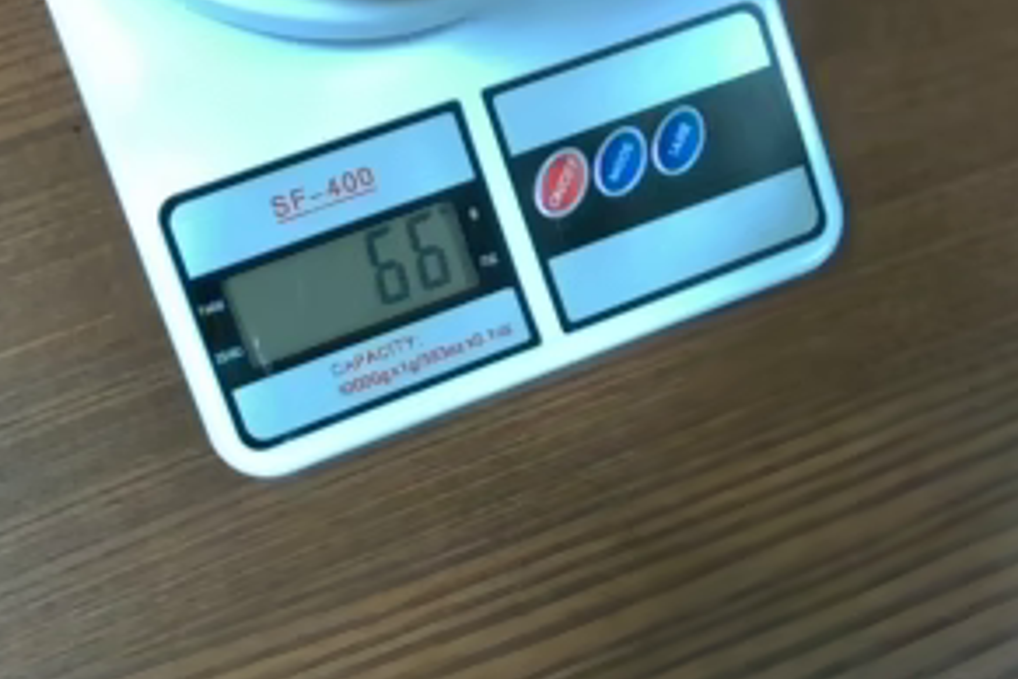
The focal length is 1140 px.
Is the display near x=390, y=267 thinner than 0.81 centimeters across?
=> no
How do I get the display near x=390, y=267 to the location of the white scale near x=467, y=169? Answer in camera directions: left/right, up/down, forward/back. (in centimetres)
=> 1.6 centimeters right / 2.1 centimeters up / 0.2 centimeters forward
